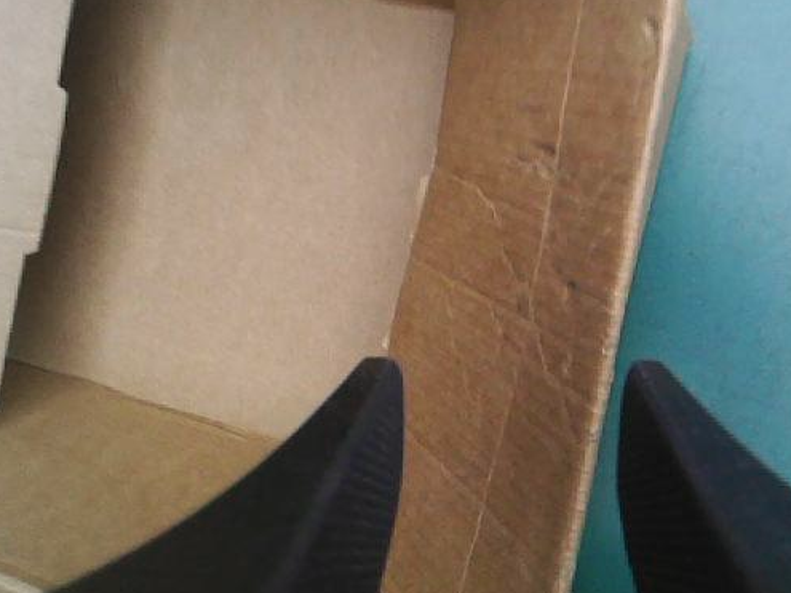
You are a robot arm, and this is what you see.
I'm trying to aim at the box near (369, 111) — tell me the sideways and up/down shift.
The offset is 51 millimeters to the left and 3 millimeters up.

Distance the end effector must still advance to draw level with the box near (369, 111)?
185 millimeters along the approach axis.

